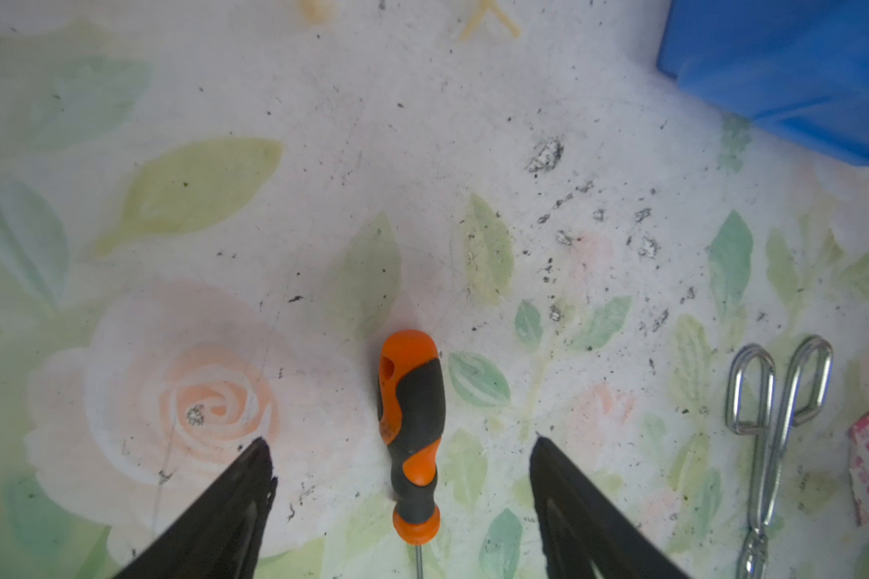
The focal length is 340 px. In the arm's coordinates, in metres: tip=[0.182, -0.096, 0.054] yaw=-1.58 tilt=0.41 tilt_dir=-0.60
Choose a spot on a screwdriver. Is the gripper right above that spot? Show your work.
Screwdriver: pixel (413, 421)
Where the gripper would land: (384, 416)
Offset right in the image ≈ 0.009 m
Offset up in the image ≈ 0.000 m
Image right, in the arm's axes = (cos(yaw), sin(yaw)) = (cos(-1.58), sin(-1.58)) = (-0.009, -1.000)
Image up, in the arm's axes = (-sin(yaw), cos(yaw)) = (1.000, -0.009)
Move = offset right × image right + offset up × image up = 0.009 × (-0.009, -1.000) + 0.000 × (1.000, -0.009) = (0.000, -0.009) m
New position = tip + move = (0.182, -0.096) + (0.000, -0.009) = (0.182, -0.105) m
Length of the move = √(0.000² + (-0.009)²) = 0.009 m
Lined up (within 0.02 m)? 0.009 < 0.02, so yes
